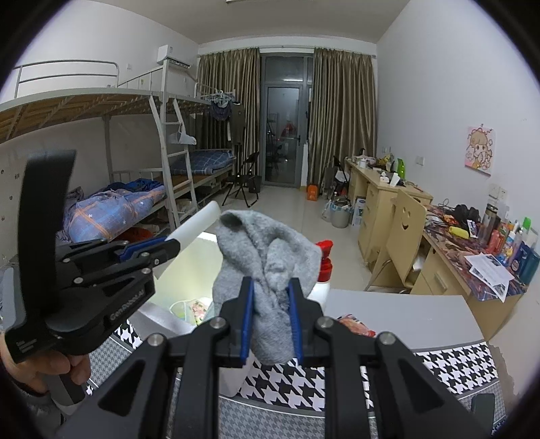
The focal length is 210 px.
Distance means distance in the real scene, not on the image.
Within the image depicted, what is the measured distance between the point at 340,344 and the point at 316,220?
261.7 cm

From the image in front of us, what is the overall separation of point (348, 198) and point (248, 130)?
6.937 feet

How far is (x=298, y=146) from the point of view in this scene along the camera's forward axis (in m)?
3.542

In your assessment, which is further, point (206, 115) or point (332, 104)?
point (206, 115)

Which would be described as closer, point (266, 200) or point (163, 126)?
point (163, 126)

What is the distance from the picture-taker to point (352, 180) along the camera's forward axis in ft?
8.351

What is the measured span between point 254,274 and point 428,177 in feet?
6.771

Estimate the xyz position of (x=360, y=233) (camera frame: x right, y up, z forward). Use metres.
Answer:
(0.936, -0.040, 2.022)

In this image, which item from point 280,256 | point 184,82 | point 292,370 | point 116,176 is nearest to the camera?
point 280,256

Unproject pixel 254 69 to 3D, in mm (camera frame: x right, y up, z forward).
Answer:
(-274, 2833, 2852)

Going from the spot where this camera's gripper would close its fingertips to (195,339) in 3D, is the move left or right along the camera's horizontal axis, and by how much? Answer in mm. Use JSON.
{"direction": "left", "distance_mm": 29}

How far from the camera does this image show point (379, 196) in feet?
4.884

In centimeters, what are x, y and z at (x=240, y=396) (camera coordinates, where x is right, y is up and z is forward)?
(-4.3, -24.1, 22.6)

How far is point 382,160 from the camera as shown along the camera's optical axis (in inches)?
91.40

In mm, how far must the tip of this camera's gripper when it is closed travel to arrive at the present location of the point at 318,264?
36

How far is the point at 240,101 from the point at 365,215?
2904 mm

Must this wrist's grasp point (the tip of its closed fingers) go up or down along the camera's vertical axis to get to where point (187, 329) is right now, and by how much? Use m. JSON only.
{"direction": "down", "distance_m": 0.055}

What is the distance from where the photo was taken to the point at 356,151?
3.184 metres

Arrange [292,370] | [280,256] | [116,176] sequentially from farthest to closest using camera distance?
[116,176] > [292,370] > [280,256]

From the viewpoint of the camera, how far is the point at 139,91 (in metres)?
1.119

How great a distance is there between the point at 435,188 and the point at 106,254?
2.026 metres

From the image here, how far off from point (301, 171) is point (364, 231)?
2146 millimetres

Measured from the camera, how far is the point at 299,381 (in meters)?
0.253

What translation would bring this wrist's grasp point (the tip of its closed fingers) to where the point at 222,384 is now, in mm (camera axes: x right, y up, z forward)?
(-58, -144, 59)

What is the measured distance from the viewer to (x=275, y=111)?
3332mm

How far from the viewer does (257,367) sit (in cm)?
27.5

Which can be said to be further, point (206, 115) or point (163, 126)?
point (206, 115)
